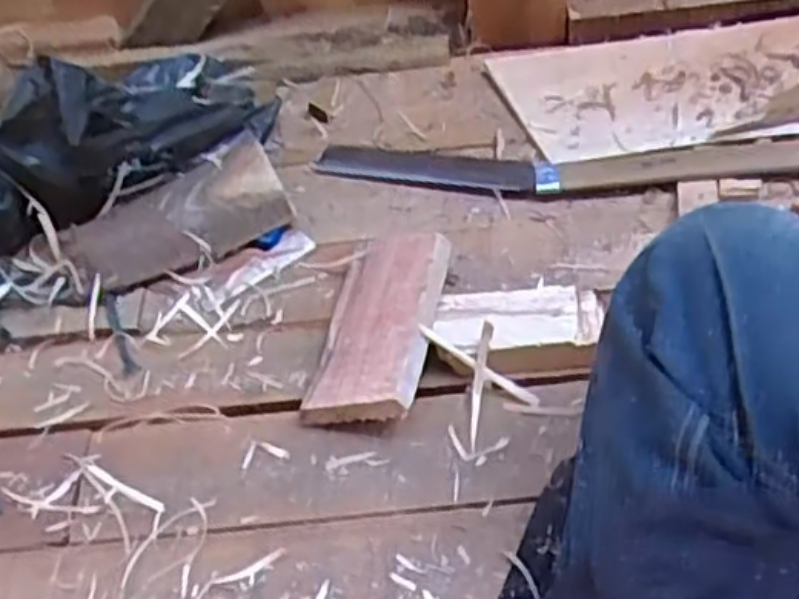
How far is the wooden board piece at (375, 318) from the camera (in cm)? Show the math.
Endpoints: (417, 233), (350, 422)
Physical size ≈ 14.0 cm
Apparent size = √((417 − 350)² + (422 − 233)²) = 201 px
Focal length ≈ 940 px
Depth = focal length × physical size ÷ apparent size = 940 × 14.0 ÷ 201 = 65.5 cm
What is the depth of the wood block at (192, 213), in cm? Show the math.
Endpoints: (79, 276), (278, 175)
Physical size ≈ 17.7 cm
Apparent size = √((278 − 79)² + (276 − 175)²) = 223 px
Depth = focal length × physical size ÷ apparent size = 940 × 17.7 ÷ 223 = 74.6 cm
